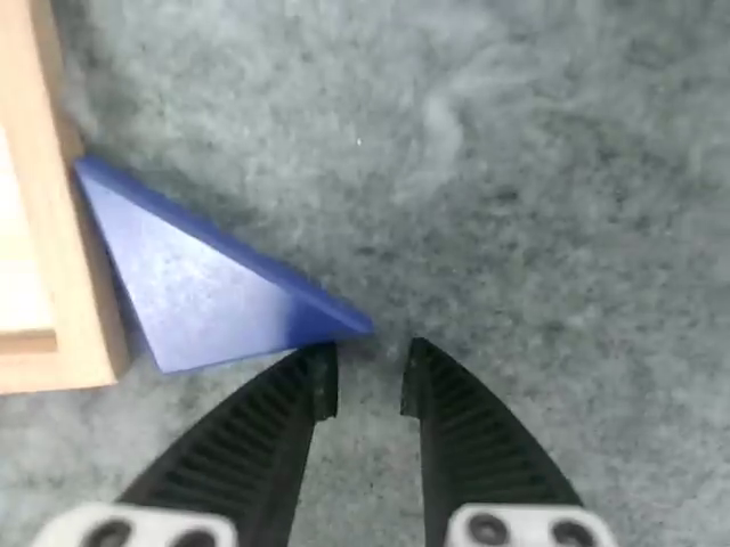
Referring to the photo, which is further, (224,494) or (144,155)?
(144,155)

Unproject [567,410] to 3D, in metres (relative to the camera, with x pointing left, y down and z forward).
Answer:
(-0.050, 0.035, 0.125)

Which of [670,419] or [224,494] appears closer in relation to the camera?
[224,494]

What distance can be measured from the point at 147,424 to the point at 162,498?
5.3 cm

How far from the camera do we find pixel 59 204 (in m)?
0.103

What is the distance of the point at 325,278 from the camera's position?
116 millimetres

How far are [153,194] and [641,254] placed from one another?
10.7cm

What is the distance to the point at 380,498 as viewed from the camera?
0.422 feet

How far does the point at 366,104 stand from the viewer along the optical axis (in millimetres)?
107

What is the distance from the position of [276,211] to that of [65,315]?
49 millimetres

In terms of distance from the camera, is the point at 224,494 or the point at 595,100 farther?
the point at 595,100

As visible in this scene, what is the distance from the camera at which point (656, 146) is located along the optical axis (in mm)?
109

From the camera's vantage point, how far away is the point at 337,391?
0.115 meters

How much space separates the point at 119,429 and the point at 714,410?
0.145m

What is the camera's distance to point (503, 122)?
10.7 centimetres

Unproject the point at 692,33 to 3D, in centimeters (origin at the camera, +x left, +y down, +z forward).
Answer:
(-6.7, -4.7, 10.3)

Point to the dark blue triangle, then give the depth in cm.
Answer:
[195, 286], 10.7 cm

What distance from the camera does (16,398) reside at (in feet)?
0.408
